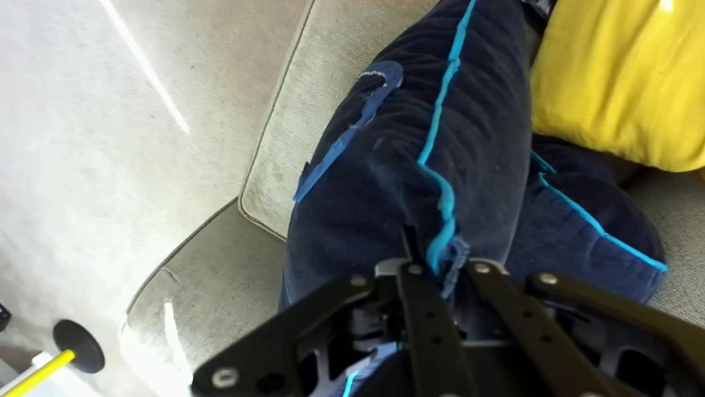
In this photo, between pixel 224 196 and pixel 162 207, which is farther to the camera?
pixel 162 207

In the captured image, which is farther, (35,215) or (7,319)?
(7,319)

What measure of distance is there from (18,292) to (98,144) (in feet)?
4.776

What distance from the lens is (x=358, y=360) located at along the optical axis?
0.394 ft

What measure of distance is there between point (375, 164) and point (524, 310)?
100 millimetres

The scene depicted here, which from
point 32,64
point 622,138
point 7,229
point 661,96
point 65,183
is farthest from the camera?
point 7,229

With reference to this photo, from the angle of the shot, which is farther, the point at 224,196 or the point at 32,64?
the point at 32,64

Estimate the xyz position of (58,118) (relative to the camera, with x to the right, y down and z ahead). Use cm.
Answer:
(-123.1, -34.5, 167.7)

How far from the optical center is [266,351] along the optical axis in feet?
0.300

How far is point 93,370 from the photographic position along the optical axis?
2.392 meters

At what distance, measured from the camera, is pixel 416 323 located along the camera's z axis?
0.094 m

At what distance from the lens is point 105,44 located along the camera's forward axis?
143.1 centimetres

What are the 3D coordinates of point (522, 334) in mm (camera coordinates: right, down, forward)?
(37, 30, 91)

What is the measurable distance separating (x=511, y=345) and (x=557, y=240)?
0.320m

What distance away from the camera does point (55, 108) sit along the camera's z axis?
1.659m

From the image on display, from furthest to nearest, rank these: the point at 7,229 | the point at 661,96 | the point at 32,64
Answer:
the point at 7,229 > the point at 32,64 > the point at 661,96

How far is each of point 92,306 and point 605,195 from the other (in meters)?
2.476

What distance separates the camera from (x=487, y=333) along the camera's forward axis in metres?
0.106

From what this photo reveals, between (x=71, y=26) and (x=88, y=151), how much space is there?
0.486 meters

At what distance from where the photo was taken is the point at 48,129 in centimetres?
172.8

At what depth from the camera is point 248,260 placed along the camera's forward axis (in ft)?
2.515

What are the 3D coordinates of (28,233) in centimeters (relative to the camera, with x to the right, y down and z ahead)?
(-170.2, 16.6, 210.7)

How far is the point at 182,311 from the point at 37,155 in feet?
5.353
